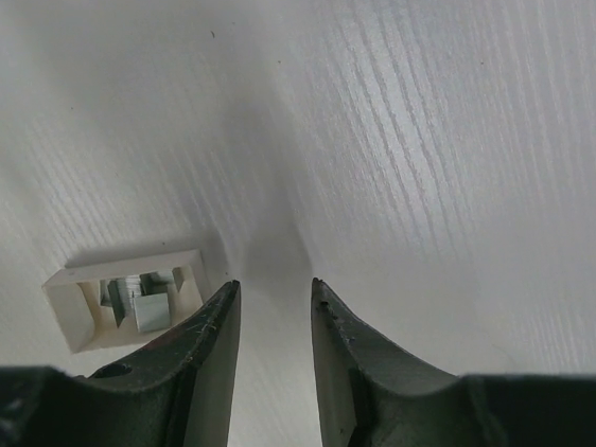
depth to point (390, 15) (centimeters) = 12.8
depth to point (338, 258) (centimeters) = 15.6
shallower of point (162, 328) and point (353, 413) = point (353, 413)
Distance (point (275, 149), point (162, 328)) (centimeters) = 8.1
